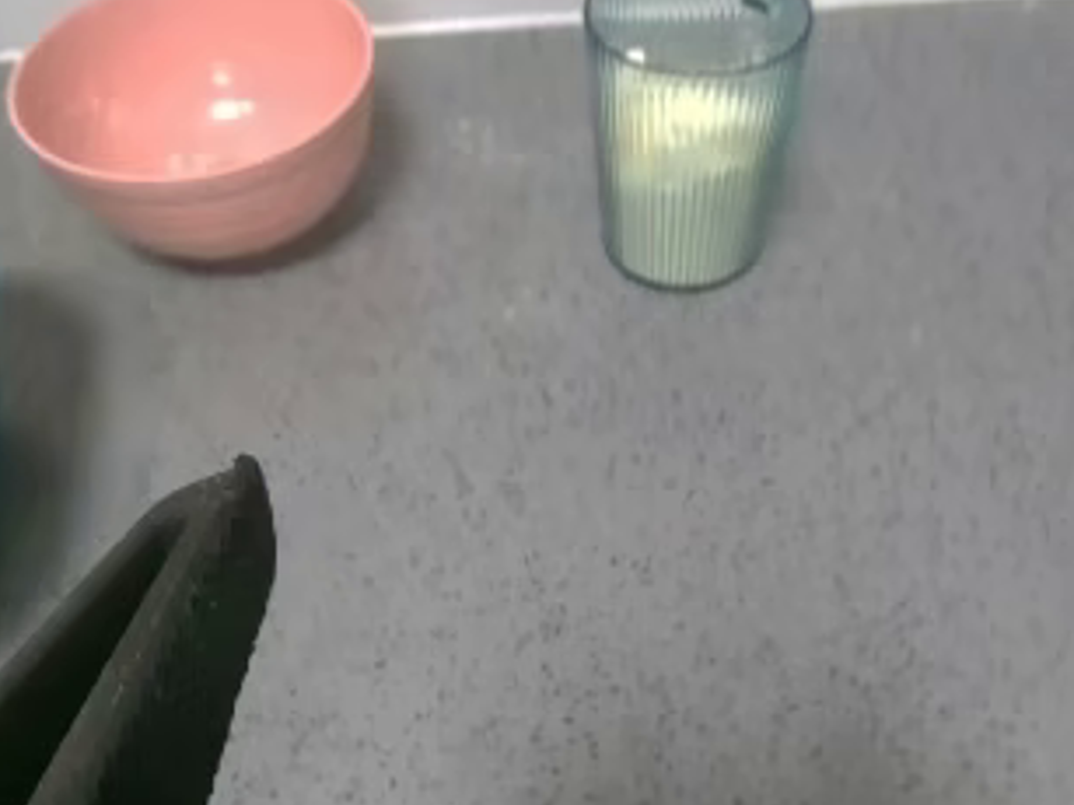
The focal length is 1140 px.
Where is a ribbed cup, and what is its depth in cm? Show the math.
Location: (694, 12)
Endpoints: (596, 117), (792, 117)
Span in the image = 792 - 596 = 196 px
Actual span ≈ 7.4 cm
Distance = focal length × actual span / span in the image = 1140 × 7.4 / 196 = 43.0 cm
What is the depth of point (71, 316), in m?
0.487
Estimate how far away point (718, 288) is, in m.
0.487
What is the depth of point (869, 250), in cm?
49.9
